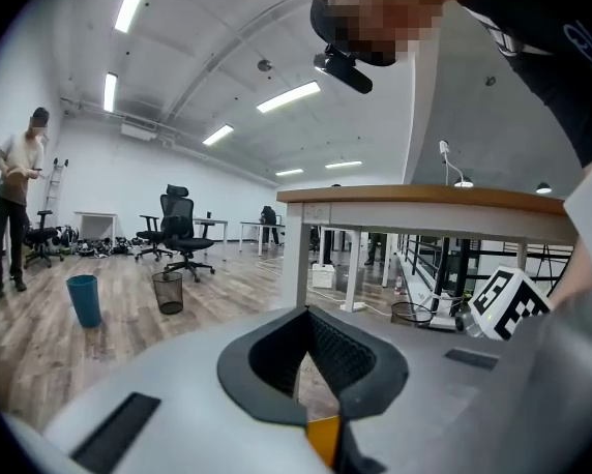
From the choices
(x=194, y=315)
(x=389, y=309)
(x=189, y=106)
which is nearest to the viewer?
(x=194, y=315)

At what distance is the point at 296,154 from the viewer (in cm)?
564.1

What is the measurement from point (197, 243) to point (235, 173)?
4785 mm

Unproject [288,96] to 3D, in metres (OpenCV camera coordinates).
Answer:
(-0.155, -2.229, 1.960)

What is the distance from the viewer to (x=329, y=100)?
9.146 ft

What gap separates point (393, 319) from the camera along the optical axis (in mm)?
690

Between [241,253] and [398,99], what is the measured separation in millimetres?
5059

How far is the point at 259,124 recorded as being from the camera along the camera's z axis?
387.2 centimetres

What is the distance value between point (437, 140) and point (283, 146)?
15.988ft

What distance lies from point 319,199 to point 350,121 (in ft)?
14.852

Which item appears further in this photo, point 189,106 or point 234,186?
point 234,186

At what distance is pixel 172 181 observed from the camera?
3.740 m

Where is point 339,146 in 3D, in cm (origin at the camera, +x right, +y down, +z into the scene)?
(147.9, -310.5, 472.4)

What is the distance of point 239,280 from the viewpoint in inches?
70.38

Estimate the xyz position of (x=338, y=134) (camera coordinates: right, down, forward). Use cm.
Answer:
(126.8, -311.6, 405.6)

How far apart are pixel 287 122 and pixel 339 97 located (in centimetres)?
165.7

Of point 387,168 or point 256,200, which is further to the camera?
point 256,200

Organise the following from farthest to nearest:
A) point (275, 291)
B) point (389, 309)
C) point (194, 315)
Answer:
point (275, 291) > point (389, 309) > point (194, 315)

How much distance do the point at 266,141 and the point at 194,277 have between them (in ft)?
16.066

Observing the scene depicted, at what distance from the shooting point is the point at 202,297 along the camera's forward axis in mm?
1259

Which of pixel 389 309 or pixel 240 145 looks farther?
pixel 240 145

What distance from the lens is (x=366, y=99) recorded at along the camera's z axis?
99.72 inches

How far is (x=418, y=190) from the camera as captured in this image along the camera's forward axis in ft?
0.685
